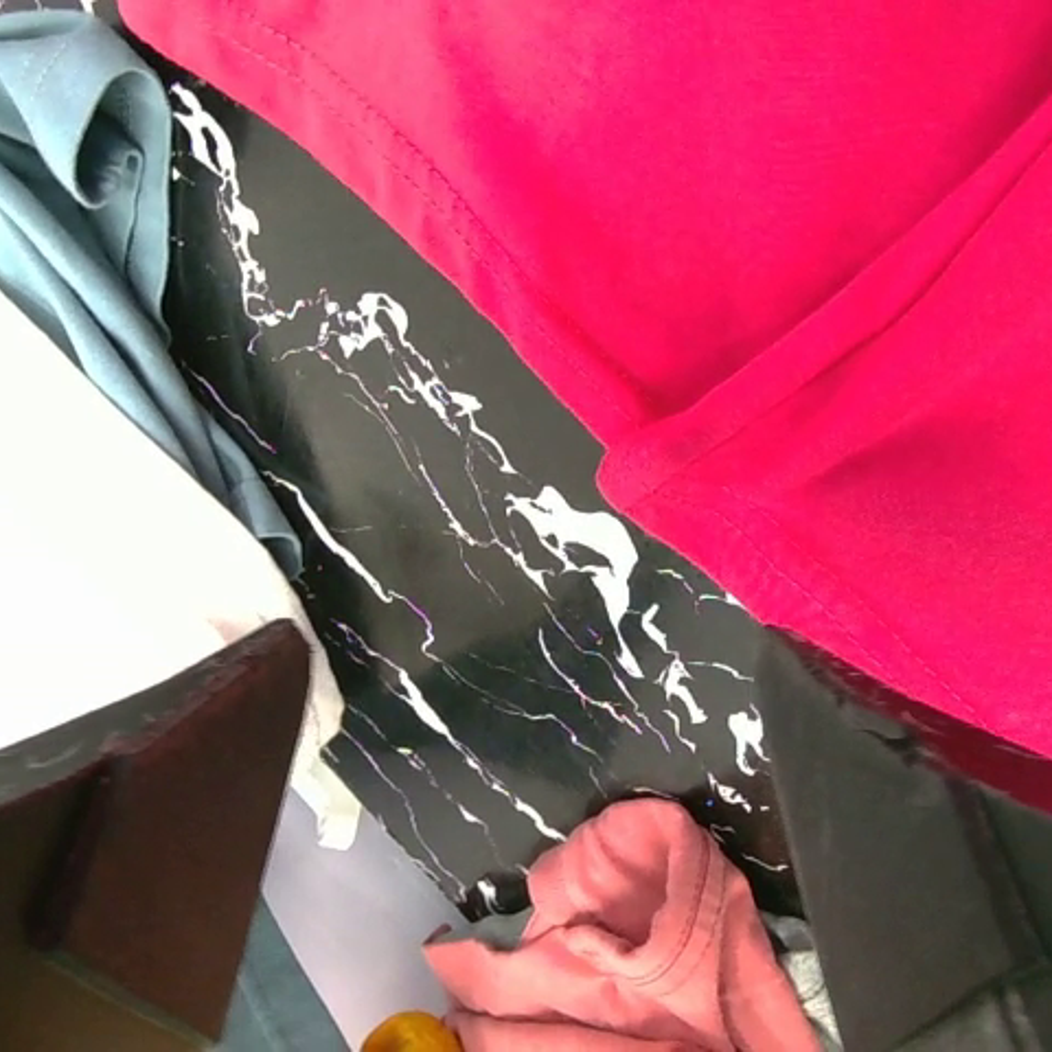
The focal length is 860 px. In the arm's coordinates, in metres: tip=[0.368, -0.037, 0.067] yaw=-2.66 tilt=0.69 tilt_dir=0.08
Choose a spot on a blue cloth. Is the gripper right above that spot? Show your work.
Blue cloth: pixel (49, 110)
Where the gripper would land: (653, 538)
Gap right in the image ≈ -0.183 m
Gap up in the image ≈ 0.063 m
Image right, in the arm's axes = (cos(yaw), sin(yaw)) = (cos(-2.66), sin(-2.66)) = (-0.886, -0.463)
Image up, in the arm's axes = (-sin(yaw), cos(yaw)) = (0.463, -0.886)
Move = gap right * image right + gap up * image up = -0.183 * (-0.886, -0.463) + 0.063 * (0.463, -0.886) = (0.191, 0.029) m
Target = tip + move = (0.368, -0.037) + (0.191, 0.029) = (0.559, -0.008) m
Length of the move = sqrt(0.191^2 + 0.029^2) = 0.193 m
Lined up (within 0.02 m)? 0.193 >= 0.02, so no
